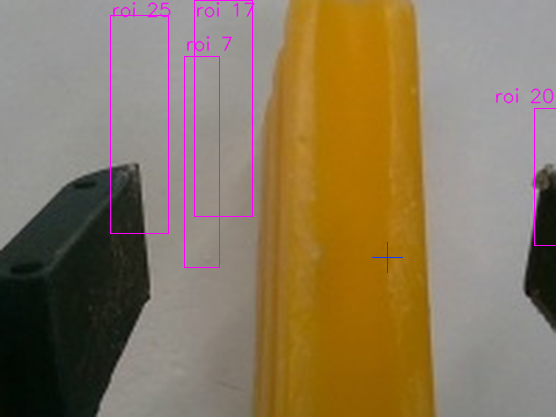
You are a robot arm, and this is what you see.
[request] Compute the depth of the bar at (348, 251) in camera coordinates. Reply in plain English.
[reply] 11.4 centimeters.
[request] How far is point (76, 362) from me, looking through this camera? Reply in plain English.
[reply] I'd estimate 8.1 centimeters.
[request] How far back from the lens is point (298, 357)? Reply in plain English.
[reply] It's roughly 10.7 centimeters from the lens.
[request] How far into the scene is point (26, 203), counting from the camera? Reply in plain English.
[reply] Approximately 18.0 centimeters.
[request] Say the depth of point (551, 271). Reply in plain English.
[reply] Estimated at 10.0 centimeters.
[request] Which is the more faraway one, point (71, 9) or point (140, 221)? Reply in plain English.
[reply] point (71, 9)
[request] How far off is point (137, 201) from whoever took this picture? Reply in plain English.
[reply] Its depth is about 10.8 centimeters.
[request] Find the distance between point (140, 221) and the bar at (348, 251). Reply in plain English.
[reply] Around 3.9 centimeters.
